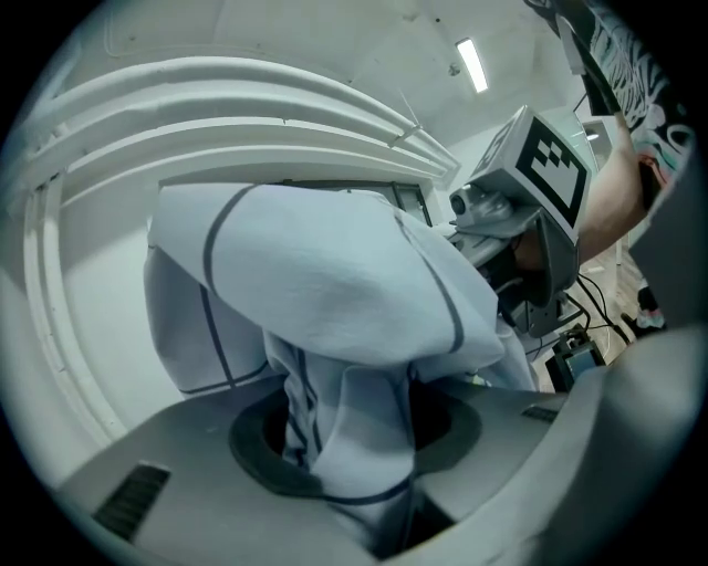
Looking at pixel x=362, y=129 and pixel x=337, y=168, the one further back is pixel x=337, y=168.
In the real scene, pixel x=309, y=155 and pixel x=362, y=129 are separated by 0.5 meters, point to point.
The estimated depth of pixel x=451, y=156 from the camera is 2.3 meters.
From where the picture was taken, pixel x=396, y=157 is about 1.8 meters away.
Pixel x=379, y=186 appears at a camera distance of 2.1 meters.
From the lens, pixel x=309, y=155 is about 1.1 meters away.
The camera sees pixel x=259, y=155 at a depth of 0.8 meters.
